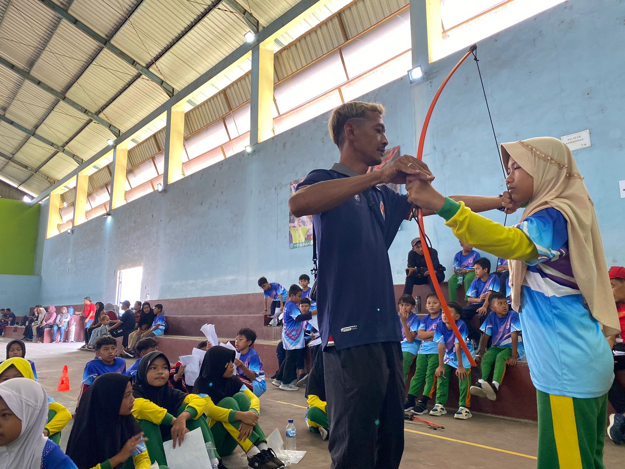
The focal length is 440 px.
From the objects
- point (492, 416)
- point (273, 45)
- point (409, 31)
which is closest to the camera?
point (492, 416)

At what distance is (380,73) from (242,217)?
406 centimetres

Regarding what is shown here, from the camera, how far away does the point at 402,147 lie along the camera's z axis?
6.53m

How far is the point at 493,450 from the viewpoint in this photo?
2.84m

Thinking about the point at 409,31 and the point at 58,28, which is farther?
the point at 58,28

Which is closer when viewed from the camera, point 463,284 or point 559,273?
point 559,273

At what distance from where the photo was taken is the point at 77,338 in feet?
48.8

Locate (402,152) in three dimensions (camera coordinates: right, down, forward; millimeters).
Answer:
(1347, -1224, 6504)

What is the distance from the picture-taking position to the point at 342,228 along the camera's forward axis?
128 cm

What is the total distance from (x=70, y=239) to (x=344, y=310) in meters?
19.1

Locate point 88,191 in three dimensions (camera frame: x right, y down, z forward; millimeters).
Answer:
(-9401, -1808, 18297)

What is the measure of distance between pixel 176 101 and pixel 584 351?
1186 cm

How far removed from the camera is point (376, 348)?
1.20 metres

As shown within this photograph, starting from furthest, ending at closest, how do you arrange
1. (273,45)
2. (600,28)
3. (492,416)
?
1. (273,45)
2. (600,28)
3. (492,416)

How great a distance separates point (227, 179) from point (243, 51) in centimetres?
282

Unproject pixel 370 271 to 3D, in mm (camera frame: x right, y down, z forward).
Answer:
(167, 108, 1266)

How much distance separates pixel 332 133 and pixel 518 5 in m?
5.57

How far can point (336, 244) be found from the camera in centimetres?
127

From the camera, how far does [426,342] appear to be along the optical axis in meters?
4.25

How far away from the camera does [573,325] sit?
1.23m

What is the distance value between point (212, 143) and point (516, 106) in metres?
8.32

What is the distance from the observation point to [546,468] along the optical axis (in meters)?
1.22

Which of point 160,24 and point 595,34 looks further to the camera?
point 160,24
